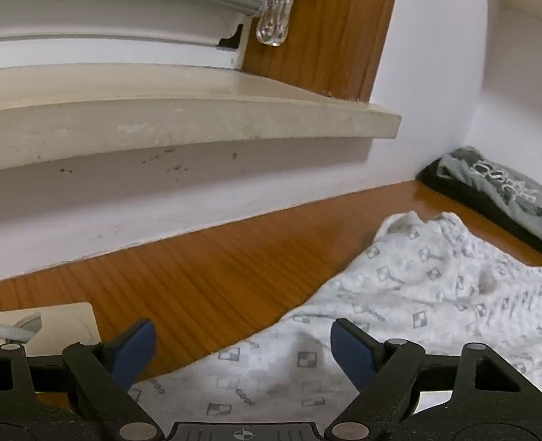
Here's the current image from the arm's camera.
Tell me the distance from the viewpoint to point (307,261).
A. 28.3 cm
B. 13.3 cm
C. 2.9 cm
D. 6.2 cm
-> A. 28.3 cm
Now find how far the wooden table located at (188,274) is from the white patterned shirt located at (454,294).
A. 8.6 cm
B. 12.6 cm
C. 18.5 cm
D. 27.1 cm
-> C. 18.5 cm
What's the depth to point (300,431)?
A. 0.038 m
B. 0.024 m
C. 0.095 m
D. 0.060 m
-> D. 0.060 m
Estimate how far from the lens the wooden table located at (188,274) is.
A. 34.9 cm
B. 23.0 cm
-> B. 23.0 cm
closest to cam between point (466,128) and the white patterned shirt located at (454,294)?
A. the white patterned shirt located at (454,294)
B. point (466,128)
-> A. the white patterned shirt located at (454,294)
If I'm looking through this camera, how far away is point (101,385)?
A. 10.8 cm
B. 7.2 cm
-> B. 7.2 cm
